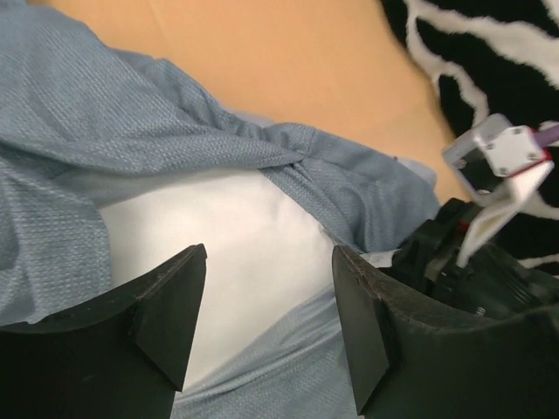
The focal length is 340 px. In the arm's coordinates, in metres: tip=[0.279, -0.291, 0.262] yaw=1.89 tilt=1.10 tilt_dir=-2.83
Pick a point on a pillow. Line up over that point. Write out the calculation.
Pillow: pixel (487, 52)
Where the gripper would land: (273, 263)
Offset right in the picture ~ 0.226 m
Offset up in the picture ~ 0.225 m
Picture right, in the arm's axes = (cos(yaw), sin(yaw)) = (cos(1.89), sin(1.89)) = (-0.314, 0.949)
Picture up, in the arm's axes = (-sin(yaw), cos(yaw)) = (-0.949, -0.314)
Move = offset right * picture right + offset up * picture up = 0.226 * (-0.314, 0.949) + 0.225 * (-0.949, -0.314) = (-0.284, 0.144) m
Goal = tip + move = (0.279, -0.291) + (-0.284, 0.144) = (-0.005, -0.147) m
Length of the move = sqrt((-0.284)**2 + 0.144**2) = 0.318 m
Lined up before the move (within 0.02 m)? 0.318 >= 0.02, so no
